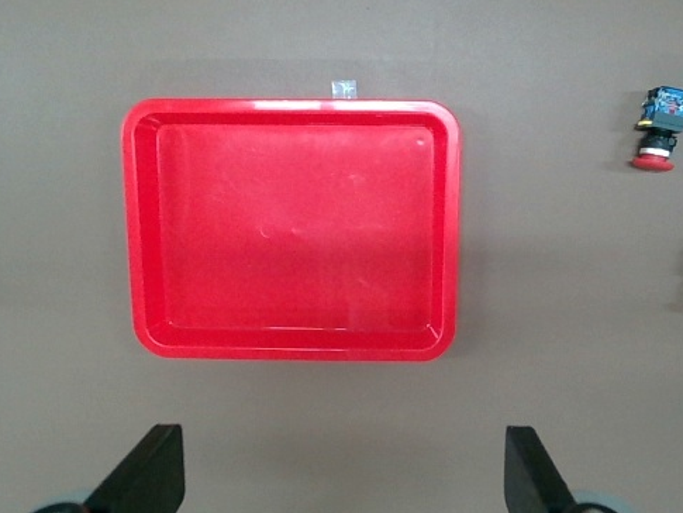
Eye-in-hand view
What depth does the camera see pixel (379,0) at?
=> 0.523 meters
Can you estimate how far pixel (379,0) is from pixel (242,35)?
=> 0.140 meters
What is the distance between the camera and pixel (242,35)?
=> 0.540 meters
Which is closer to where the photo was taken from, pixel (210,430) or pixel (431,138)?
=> pixel (431,138)
